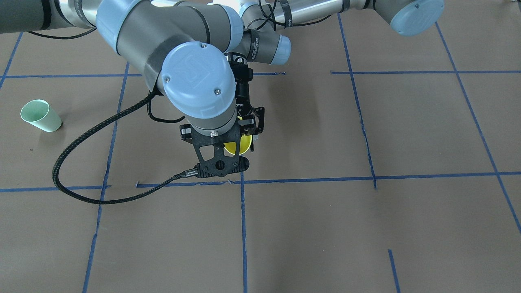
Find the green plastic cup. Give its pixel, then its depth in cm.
(38, 112), 85.5 cm
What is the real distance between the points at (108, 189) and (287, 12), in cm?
71.3
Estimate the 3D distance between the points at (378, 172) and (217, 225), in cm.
50.9
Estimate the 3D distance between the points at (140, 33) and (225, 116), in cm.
13.6
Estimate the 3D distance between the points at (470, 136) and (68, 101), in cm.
133.2
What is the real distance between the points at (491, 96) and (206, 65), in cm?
114.6
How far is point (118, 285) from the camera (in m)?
0.712
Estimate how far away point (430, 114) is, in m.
0.964
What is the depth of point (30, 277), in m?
0.708
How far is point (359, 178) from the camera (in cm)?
85.5
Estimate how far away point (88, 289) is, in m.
0.704
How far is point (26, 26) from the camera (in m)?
0.531
